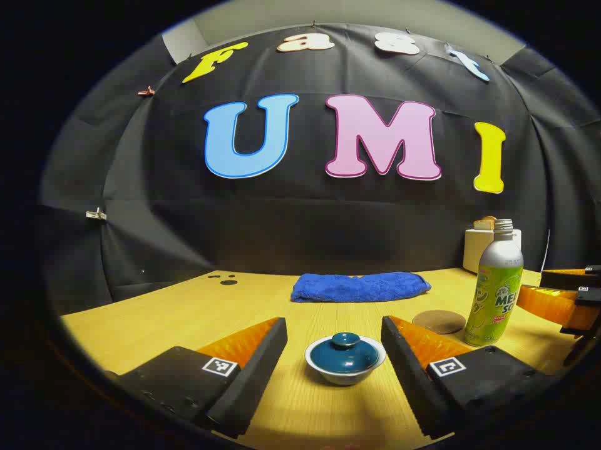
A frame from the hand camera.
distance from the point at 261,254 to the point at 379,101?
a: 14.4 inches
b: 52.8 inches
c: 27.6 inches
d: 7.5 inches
c
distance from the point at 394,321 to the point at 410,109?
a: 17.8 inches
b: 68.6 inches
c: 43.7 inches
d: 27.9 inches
d
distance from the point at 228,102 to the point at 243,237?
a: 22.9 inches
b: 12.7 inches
a
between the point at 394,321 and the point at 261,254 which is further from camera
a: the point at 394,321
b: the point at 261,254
b
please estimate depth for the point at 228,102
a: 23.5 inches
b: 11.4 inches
a
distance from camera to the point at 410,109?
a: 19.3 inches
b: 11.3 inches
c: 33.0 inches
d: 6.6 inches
a
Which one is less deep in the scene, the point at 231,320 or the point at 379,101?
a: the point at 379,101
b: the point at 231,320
b
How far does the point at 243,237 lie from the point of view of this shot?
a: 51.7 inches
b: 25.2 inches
b
